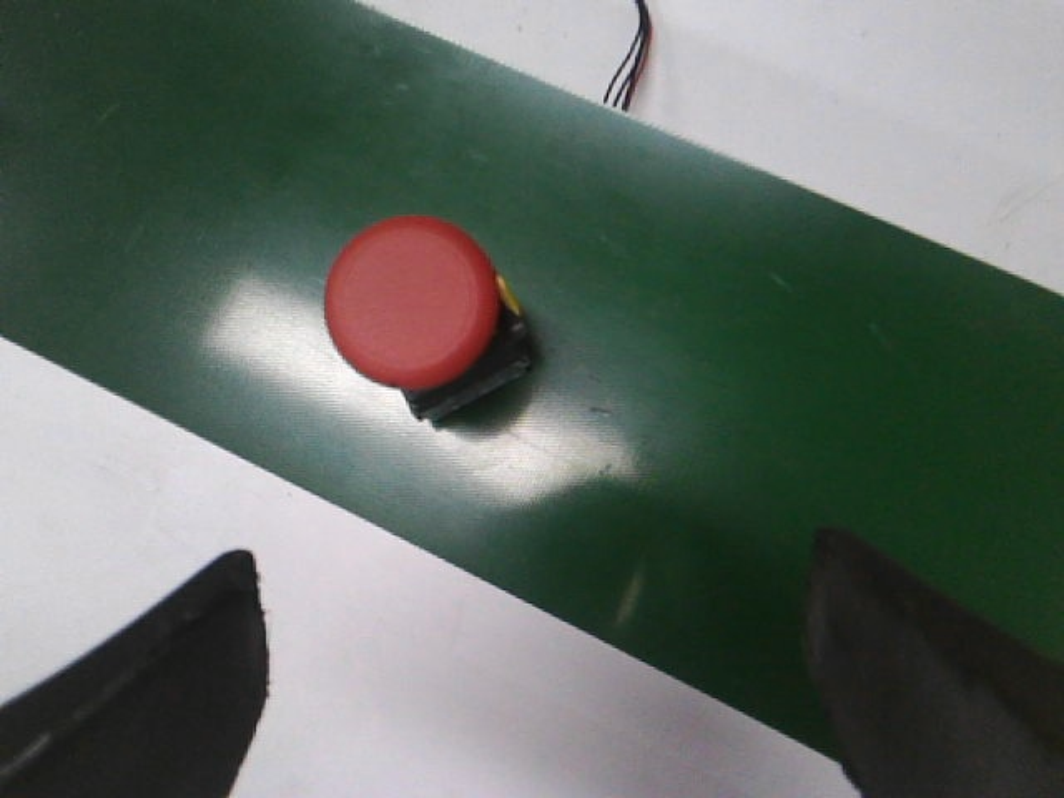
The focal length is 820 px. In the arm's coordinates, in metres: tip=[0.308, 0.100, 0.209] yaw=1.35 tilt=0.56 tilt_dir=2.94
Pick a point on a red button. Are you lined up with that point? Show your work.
Red button: pixel (411, 291)
Where the gripper would land: (552, 574)
Offset right in the image ≈ -0.028 m
Offset up in the image ≈ 0.061 m
Image right, in the arm's axes = (cos(yaw), sin(yaw)) = (cos(1.35), sin(1.35)) = (0.219, 0.976)
Image up, in the arm's axes = (-sin(yaw), cos(yaw)) = (-0.976, 0.219)
Move = offset right × image right + offset up × image up = -0.028 × (0.219, 0.976) + 0.061 × (-0.976, 0.219) = (-0.066, -0.014) m
New position = tip + move = (0.308, 0.100) + (-0.066, -0.014) = (0.242, 0.086) m
Length of the move = √((-0.066)² + (-0.014)²) = 0.067 m
Lined up (within 0.02 m)? 0.067 ≥ 0.02, so no
